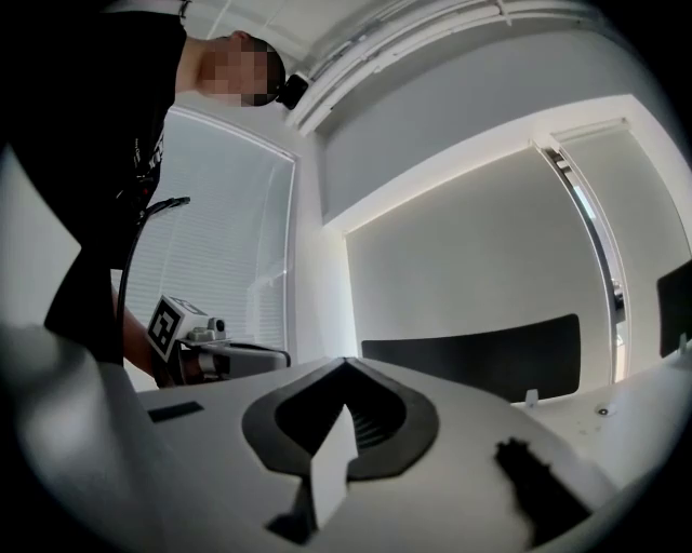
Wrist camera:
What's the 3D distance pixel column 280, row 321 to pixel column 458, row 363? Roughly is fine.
31 inches
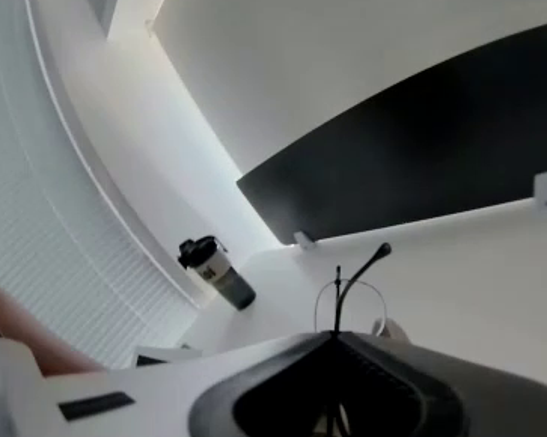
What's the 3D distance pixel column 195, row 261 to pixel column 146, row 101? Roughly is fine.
25 inches
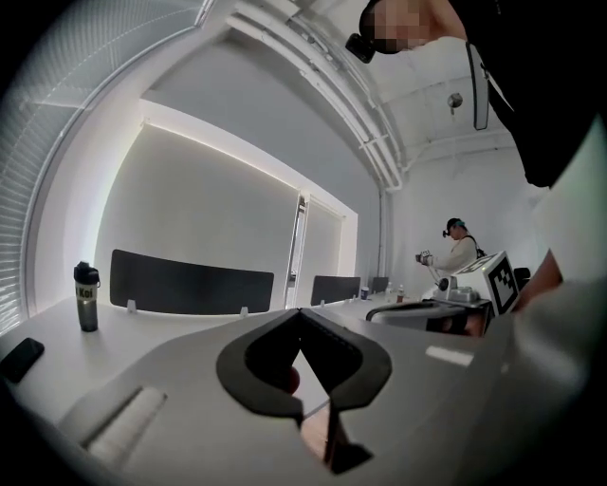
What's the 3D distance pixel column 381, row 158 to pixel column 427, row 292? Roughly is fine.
101 inches
